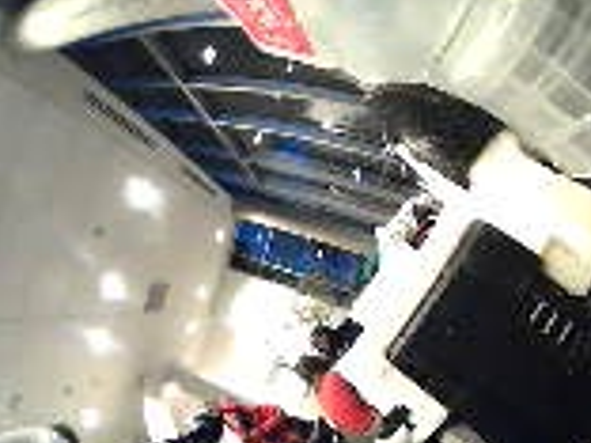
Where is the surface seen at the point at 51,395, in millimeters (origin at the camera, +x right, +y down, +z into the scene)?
(-3433, 2111, 2656)

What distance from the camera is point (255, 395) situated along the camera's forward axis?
5.505 m

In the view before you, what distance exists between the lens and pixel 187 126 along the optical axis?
5056 mm

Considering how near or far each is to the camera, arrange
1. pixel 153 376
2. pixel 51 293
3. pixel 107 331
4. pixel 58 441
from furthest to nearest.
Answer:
pixel 153 376 > pixel 107 331 > pixel 51 293 > pixel 58 441

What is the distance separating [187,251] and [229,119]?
113.60 inches

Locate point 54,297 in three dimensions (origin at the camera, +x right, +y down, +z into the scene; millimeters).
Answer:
(-3106, 755, 2933)

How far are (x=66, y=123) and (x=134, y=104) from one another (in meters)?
1.560

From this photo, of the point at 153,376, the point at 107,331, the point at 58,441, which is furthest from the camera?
the point at 153,376

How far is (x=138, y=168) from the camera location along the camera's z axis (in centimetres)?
424.6

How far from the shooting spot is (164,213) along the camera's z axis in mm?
4993

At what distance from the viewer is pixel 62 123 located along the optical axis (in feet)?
9.412

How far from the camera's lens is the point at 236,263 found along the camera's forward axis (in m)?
7.625

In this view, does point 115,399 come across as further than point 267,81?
Yes

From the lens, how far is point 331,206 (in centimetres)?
589.0

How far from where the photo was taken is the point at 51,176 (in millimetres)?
2839

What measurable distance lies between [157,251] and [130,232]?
2.528ft

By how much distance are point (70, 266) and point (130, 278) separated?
120.6 centimetres

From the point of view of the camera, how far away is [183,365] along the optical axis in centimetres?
582.7

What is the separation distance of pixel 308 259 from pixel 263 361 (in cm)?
274.9

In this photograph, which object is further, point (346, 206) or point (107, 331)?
point (346, 206)

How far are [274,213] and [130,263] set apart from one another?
3400mm

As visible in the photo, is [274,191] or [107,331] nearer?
[107,331]

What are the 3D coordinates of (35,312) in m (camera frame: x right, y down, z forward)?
(-3.210, 0.869, 2.641)
